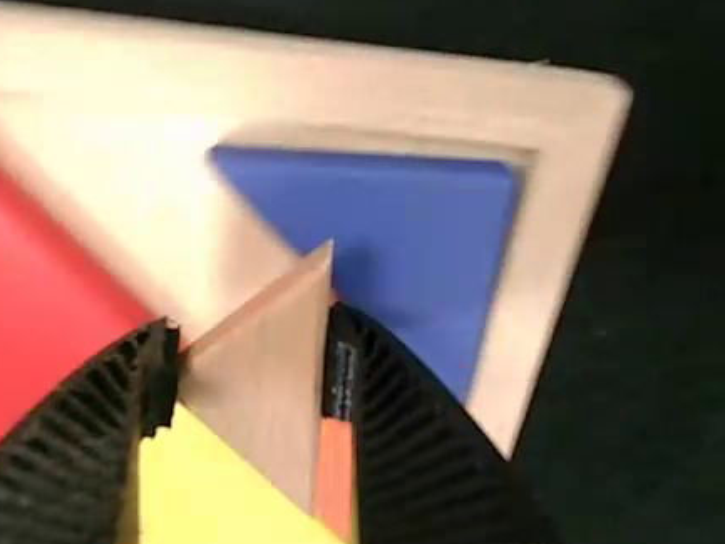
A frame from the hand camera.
In the depth comparison of the square wooden tray at (181,20) and pixel (683,288), the closer one is the square wooden tray at (181,20).
Comparing how far pixel (473,248) and pixel (42,2) are from the camera, the nearer is pixel (42,2).
Measured from the camera, pixel (32,29) is 10.8 centimeters away.
From the viewpoint of this photo, pixel (24,104) is 11.5 centimeters away.
In this image, the depth of pixel (143,395) is roughly 10.7 centimeters.
The z-distance from the camera to pixel (200,191) is 12.5 centimeters.
